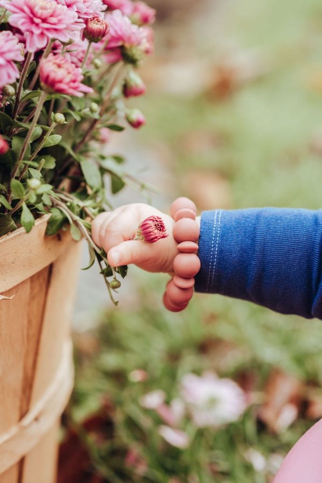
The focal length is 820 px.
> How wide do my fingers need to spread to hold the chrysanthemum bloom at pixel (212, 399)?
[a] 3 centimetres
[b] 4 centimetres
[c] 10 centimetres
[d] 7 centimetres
b
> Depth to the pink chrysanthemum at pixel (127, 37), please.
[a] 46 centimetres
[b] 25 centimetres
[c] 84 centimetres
a
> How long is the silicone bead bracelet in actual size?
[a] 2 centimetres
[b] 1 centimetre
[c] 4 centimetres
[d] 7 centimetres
d
